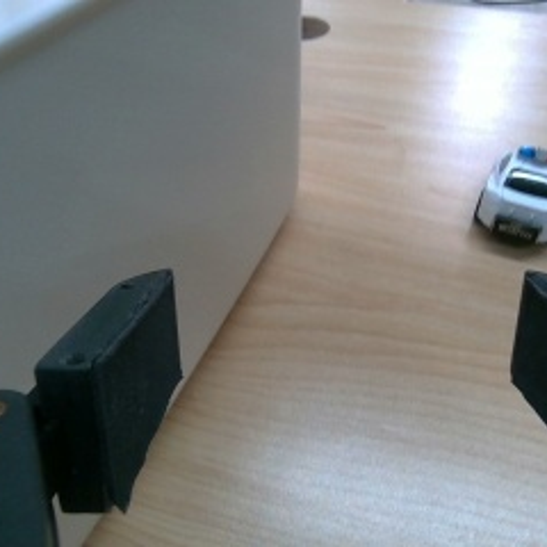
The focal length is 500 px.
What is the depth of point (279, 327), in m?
0.22
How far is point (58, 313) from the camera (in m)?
0.10
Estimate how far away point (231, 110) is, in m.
0.17
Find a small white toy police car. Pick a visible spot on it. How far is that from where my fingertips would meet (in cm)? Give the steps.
Where the fingertips would meet: at (341, 301), depth ≈ 11.2 cm
Small white toy police car: at (523, 208), depth ≈ 23.0 cm
Ahead = object depth − fingertip depth = 23.0 − 11.2 = 11.8 cm
Right of the fingertips ≈ 9.4 cm
Down from the fingertips ≈ -3.6 cm
Total distance = √(ahead² + right² + down²) = √(11.8² + 9.4² + (-3.6)²) = 15.5 cm
